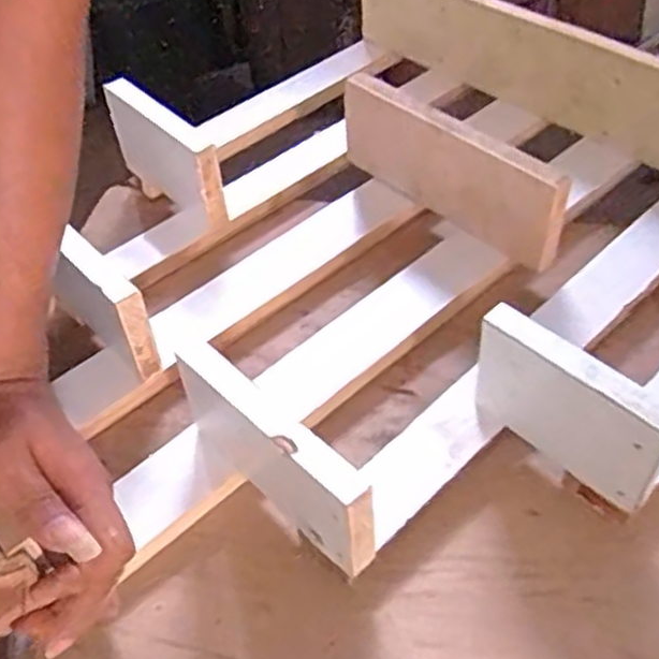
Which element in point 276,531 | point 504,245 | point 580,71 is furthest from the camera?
point 580,71

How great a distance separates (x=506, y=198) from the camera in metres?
0.55

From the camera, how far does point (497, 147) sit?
0.54 meters

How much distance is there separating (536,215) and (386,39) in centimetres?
32.9

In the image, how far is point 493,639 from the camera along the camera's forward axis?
16.73 inches

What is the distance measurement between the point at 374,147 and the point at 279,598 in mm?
359

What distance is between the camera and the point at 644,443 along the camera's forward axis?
1.336ft

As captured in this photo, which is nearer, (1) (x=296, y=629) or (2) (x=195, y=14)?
(1) (x=296, y=629)

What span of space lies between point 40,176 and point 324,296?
0.25 meters

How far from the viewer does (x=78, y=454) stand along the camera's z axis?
398mm

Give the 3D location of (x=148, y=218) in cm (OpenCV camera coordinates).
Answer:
(-15.9, -9.8, 67.8)

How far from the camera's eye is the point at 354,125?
0.64 meters

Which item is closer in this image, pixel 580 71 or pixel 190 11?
pixel 580 71

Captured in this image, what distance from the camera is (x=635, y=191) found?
657 millimetres

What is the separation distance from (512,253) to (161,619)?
0.35 m

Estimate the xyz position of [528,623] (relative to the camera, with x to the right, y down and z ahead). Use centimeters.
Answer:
(10.8, 16.0, 43.1)

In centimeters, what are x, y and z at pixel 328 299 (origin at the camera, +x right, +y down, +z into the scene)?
(-0.1, -2.3, 59.3)

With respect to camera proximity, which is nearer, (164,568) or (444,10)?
(164,568)

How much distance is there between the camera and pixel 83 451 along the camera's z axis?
1.322 ft

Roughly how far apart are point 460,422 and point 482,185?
18.3cm

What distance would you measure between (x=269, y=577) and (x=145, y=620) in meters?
0.07

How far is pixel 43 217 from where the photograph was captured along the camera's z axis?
403 millimetres

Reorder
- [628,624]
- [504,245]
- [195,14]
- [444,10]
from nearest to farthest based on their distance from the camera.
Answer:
[628,624], [504,245], [444,10], [195,14]
